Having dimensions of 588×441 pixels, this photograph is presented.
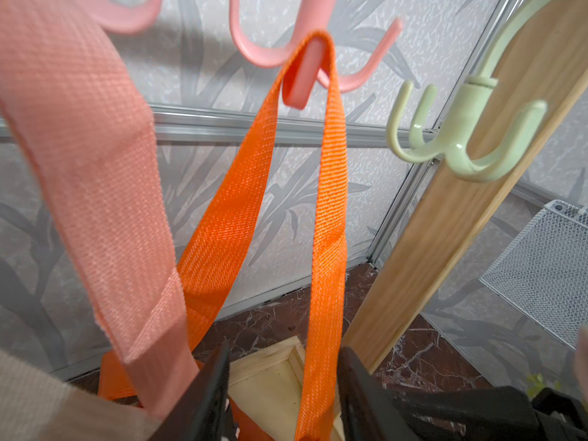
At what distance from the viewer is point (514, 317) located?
60.3cm

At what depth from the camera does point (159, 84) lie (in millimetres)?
271

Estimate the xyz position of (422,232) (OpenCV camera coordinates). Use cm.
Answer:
(11.1, 1.0, 22.2)

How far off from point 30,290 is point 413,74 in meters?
0.71

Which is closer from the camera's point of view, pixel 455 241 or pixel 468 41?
pixel 455 241

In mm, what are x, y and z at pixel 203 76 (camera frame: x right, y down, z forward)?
(-110, -162, 292)

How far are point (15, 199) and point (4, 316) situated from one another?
0.17m

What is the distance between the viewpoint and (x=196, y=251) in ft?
0.43

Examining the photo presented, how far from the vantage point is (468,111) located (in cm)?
13.7

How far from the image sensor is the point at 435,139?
0.15 metres

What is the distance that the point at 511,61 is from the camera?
16.1 centimetres

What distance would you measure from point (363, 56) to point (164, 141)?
1.113 ft

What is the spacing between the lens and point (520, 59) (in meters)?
0.16

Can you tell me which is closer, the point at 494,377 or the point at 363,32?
the point at 363,32

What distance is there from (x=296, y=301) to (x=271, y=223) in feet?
0.70

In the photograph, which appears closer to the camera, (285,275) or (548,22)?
(548,22)

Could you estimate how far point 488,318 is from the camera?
643 millimetres

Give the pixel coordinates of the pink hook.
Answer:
(300, 75)
